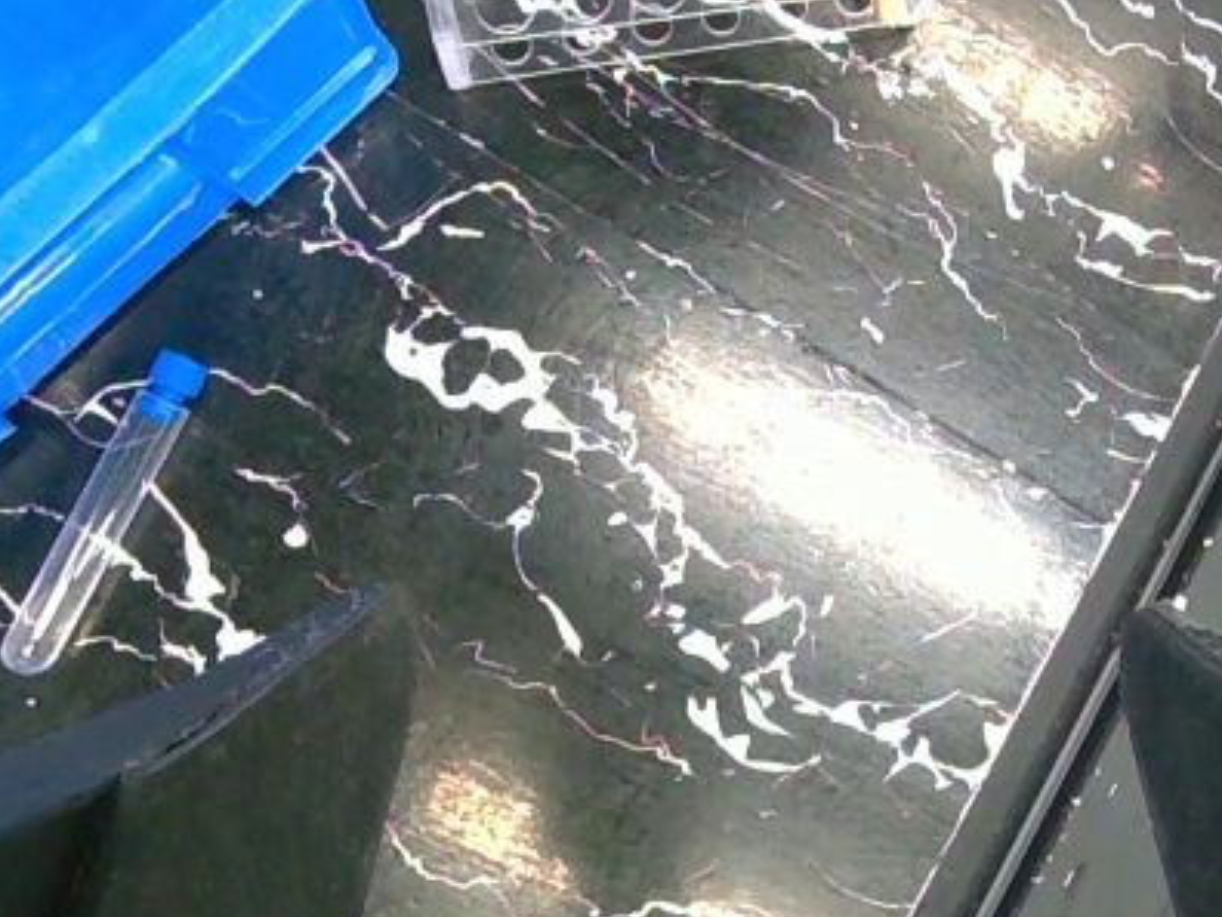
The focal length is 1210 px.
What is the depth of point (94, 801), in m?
0.080
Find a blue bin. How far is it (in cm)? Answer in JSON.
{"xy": [81, 13], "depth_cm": 30.2}
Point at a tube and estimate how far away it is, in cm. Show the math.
Position in the image: (81, 557)
Endpoints: (20, 671), (187, 358)
Size in the image = √((187 - 20)² + (671 - 358)²) = 355 px
True size ≈ 8.8 cm
Depth = focal length · true size / size in the image = 1210 · 8.8 / 355 = 30.0 cm
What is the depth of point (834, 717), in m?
0.334
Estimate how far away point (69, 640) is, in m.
0.303
